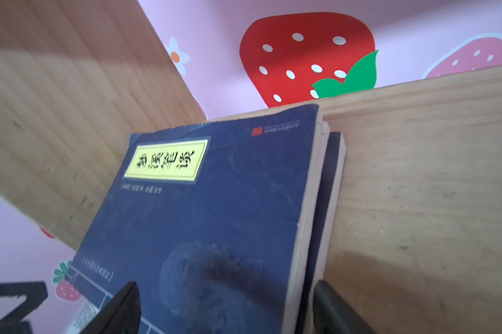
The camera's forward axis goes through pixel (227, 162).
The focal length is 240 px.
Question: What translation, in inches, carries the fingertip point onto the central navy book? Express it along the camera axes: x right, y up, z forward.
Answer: -0.5, 0.6, 1.5

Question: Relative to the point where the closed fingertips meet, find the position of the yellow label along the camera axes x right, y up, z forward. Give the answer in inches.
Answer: -2.0, 2.0, 3.6

